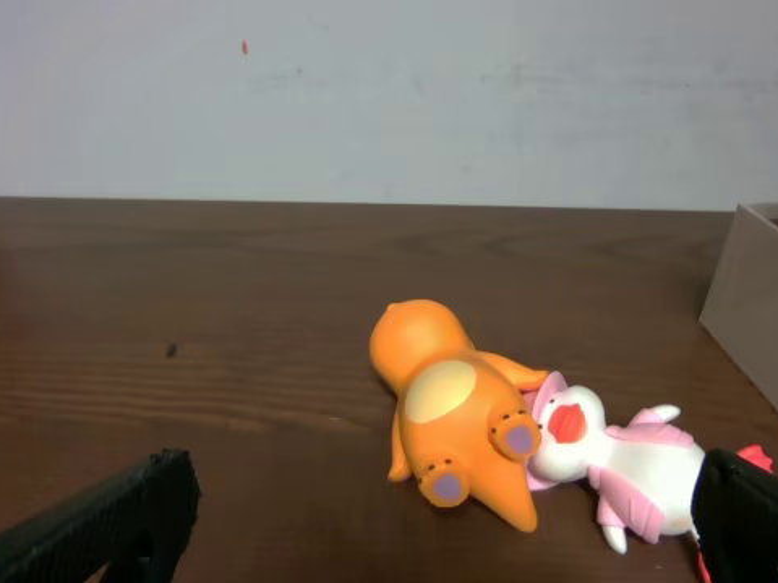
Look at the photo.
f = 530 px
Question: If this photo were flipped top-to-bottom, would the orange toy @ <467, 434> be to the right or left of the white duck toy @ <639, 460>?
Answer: Left

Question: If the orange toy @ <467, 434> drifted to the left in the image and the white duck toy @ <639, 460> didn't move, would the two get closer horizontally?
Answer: No

